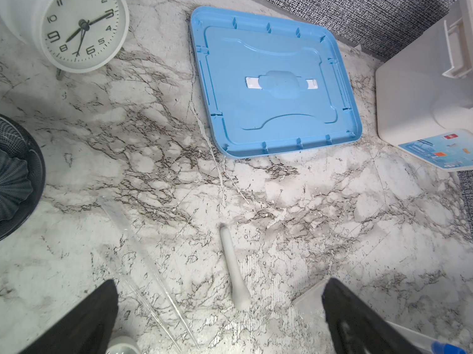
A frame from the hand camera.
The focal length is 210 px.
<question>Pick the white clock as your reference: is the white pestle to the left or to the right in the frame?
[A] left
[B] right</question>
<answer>[B]</answer>
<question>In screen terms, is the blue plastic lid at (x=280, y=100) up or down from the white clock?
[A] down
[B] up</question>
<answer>[A]</answer>
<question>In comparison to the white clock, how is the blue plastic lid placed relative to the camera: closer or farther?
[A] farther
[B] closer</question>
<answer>[A]</answer>
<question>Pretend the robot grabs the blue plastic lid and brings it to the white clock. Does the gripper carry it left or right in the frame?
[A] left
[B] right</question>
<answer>[A]</answer>
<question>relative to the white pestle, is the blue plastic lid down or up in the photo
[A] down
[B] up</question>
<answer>[B]</answer>
